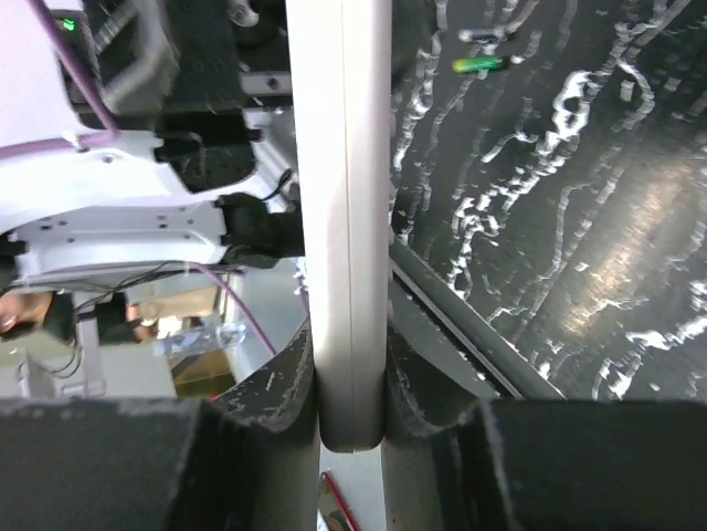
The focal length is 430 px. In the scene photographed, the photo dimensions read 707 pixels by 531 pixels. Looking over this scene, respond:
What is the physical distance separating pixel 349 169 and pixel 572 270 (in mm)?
273

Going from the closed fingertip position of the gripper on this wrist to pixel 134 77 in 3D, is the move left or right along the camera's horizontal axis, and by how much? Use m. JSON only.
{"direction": "left", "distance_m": 0.089}

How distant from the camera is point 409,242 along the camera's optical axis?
454 millimetres

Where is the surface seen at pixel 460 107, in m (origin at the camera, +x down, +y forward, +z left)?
(-0.142, 0.378, -0.090)

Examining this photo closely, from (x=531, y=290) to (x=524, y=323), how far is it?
28 millimetres

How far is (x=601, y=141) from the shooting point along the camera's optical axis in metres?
0.28

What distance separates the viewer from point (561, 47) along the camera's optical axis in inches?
11.67

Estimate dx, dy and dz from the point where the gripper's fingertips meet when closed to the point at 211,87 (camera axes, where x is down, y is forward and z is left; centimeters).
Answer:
(-10.3, 4.9, 6.6)

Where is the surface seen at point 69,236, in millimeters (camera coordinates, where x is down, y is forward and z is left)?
(-33, 420, 283)

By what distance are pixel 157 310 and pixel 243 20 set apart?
3.107 feet

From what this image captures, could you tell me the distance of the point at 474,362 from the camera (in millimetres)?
392

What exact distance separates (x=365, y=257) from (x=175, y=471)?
6.1 cm

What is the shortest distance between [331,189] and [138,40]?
0.15 meters

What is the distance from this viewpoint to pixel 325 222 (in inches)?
3.35

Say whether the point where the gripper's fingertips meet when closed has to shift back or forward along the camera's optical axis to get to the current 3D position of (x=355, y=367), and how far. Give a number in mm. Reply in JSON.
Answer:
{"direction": "back", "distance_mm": 49}

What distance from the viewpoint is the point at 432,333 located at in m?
0.43

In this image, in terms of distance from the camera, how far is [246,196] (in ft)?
1.75

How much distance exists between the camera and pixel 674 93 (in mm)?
244

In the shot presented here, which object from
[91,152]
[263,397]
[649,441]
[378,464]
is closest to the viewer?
[649,441]

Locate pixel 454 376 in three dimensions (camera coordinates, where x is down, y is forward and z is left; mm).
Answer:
(102, 413, -92)

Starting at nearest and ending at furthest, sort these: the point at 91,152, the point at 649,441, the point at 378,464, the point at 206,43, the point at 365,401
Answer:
1. the point at 649,441
2. the point at 365,401
3. the point at 206,43
4. the point at 91,152
5. the point at 378,464

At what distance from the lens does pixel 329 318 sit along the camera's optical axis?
94mm

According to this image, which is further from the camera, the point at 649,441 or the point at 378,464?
the point at 378,464

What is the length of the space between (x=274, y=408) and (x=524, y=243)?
30.3 cm

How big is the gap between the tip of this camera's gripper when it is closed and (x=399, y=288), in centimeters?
32.6

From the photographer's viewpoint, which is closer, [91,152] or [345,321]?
[345,321]
